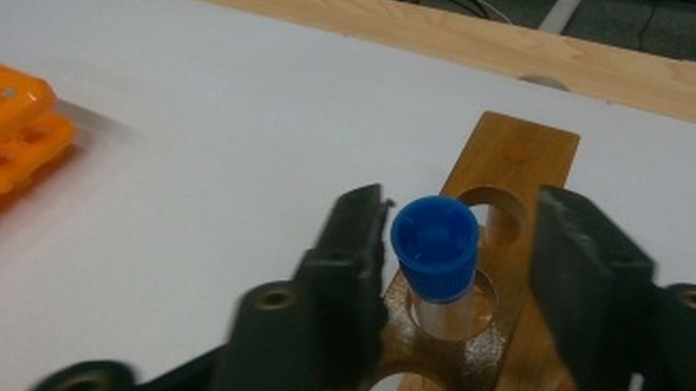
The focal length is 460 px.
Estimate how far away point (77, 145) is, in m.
0.29
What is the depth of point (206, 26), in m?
0.38
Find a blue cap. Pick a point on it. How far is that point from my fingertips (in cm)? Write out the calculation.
Where the fingertips would meet: at (449, 226), depth ≈ 11.2 cm
Blue cap: at (433, 226), depth ≈ 7.5 cm
Forward = object depth - fingertip depth = 7.5 - 11.2 = -3.7 cm
Right of the fingertips ≈ -0.5 cm
Down from the fingertips ≈ -0.2 cm
Distance = √(forward² + right² + down²) = √((-3.7)² + (-0.5)² + (-0.2)²) = 3.7 cm
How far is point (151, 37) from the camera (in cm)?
37.3
